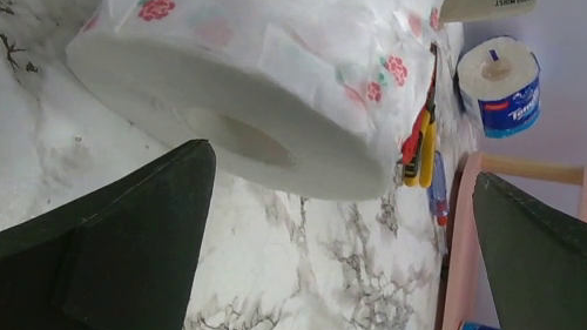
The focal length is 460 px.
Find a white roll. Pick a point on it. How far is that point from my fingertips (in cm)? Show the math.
Where the fingertips would meet: at (339, 183), depth ~ 14.9 cm
White roll: at (498, 73), depth ~ 61.9 cm
Ahead = object depth - fingertip depth = 61.9 - 14.9 = 47.0 cm
Right of the fingertips ~ 19.4 cm
Down from the fingertips ~ -8.9 cm
Distance = sqrt(ahead**2 + right**2 + down**2) = sqrt(47.0**2 + 19.4**2 + (-8.9)**2) = 51.6 cm
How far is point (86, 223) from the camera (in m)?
0.086
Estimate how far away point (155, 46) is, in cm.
11.3
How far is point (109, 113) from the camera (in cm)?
17.2
